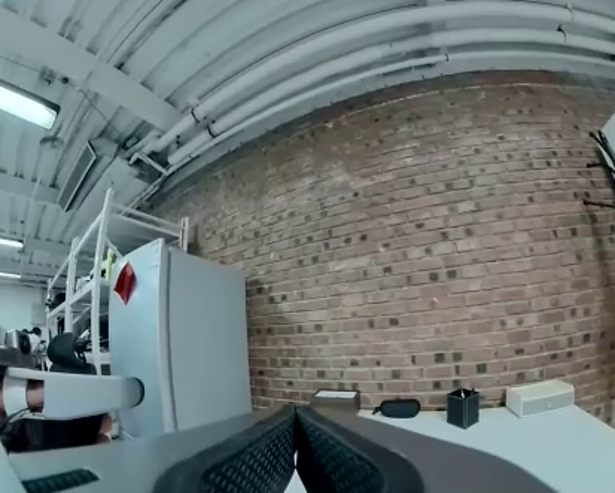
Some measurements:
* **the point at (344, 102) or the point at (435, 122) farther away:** The point at (344, 102)
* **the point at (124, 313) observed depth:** 78.8 centimetres
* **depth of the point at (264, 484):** 5.7 centimetres
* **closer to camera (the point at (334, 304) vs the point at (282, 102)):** The point at (334, 304)
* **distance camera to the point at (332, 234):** 117.1 centimetres
